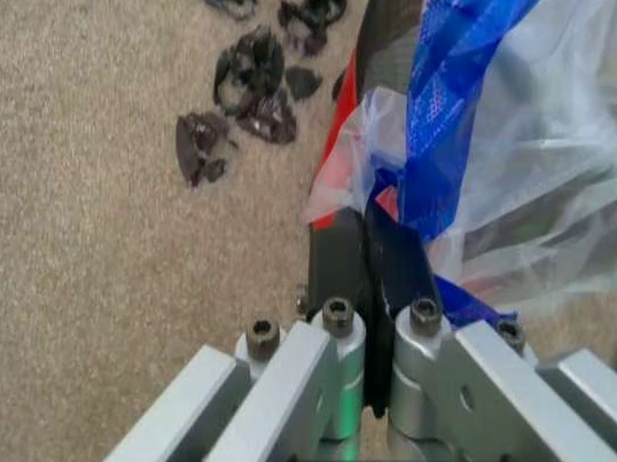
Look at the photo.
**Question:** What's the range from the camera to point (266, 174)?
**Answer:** 39.0 centimeters

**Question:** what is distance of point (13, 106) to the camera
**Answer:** 34.4 centimeters

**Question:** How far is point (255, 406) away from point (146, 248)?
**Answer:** 30.4 centimeters

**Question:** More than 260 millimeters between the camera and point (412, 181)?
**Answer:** no

